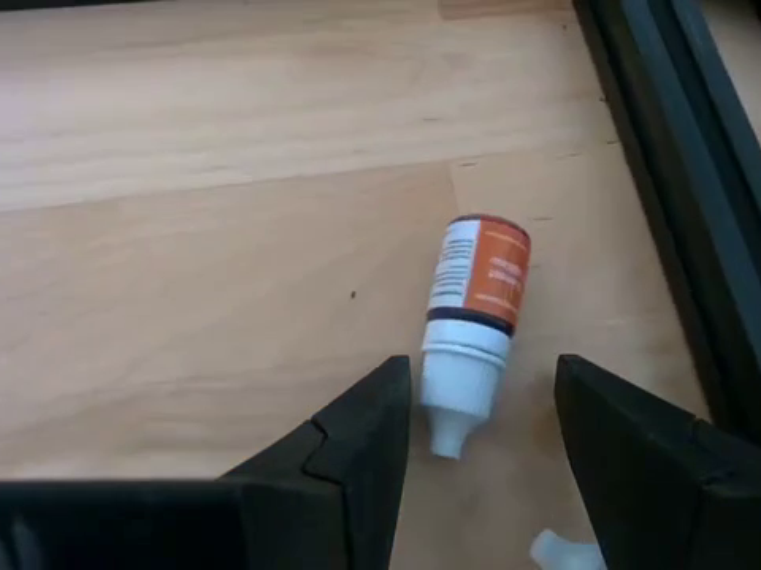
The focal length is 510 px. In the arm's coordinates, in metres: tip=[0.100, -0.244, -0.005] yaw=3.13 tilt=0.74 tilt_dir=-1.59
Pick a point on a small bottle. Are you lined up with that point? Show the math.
Small bottle: pixel (474, 322)
Going straight down, the gripper lands at: (481, 375)
Offset right in the image ~ -0.002 m
Offset up in the image ~ 0.008 m
Image right, in the arm's axes = (cos(yaw), sin(yaw)) = (cos(3.13), sin(3.13)) = (-1.000, 0.012)
Image up, in the arm's axes = (-sin(yaw), cos(yaw)) = (-0.012, -1.000)
Move = offset right * image right + offset up * image up = -0.002 * (-1.000, 0.012) + 0.008 * (-0.012, -1.000) = (0.002, -0.008) m
Target = tip + move = (0.100, -0.244) + (0.002, -0.008) = (0.102, -0.252) m
Distance to move = sqrt(0.002**2 + (-0.008)**2) = 0.008 m
Lined up (within 0.02 m)? 0.008 < 0.02, so yes
